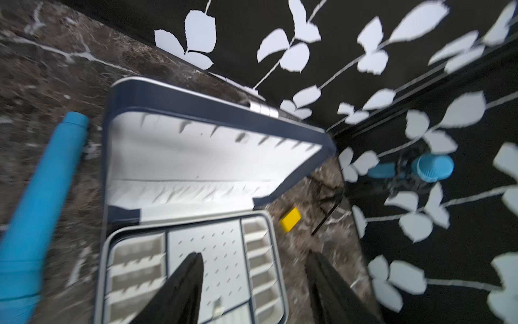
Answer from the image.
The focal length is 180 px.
Q1. What's the along-axis gap between the gripper tips and the yellow block, in centimeters?
A1. about 26.0 cm

Q2. Does the end effector have to travel left to line up with the yellow block?
A2. nope

